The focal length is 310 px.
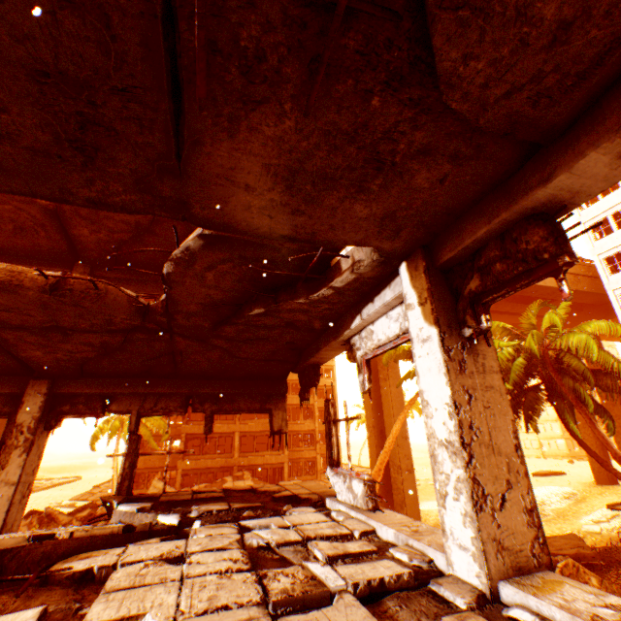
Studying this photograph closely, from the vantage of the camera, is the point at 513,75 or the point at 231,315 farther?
the point at 231,315

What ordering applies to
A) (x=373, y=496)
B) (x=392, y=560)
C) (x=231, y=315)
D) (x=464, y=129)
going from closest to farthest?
(x=464, y=129) < (x=392, y=560) < (x=373, y=496) < (x=231, y=315)

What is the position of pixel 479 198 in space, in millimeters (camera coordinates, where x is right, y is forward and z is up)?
(1290, 2365, 854)

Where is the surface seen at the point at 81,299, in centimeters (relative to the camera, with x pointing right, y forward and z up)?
(-305, 415, 15)

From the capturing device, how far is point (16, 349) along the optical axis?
202 inches

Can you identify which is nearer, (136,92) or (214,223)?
(136,92)

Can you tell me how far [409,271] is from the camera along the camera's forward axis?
10.1 ft

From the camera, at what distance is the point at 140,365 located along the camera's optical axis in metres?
6.21

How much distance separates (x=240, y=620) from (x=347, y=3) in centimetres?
314

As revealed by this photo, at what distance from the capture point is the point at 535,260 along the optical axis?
83.6 inches

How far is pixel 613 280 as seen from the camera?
2294 centimetres

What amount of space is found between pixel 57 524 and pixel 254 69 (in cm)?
2194

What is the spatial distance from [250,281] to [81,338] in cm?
316

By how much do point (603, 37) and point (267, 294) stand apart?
3608 millimetres

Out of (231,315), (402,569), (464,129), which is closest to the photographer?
(464,129)

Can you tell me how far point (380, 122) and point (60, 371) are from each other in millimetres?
7106

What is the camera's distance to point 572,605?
1.71 metres

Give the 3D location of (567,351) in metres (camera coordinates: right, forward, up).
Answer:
(13.51, 16.34, -2.17)

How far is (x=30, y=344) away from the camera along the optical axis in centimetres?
508

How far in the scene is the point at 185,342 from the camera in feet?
18.1

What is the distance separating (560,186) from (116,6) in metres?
2.49

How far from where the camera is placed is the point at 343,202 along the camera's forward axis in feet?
7.72
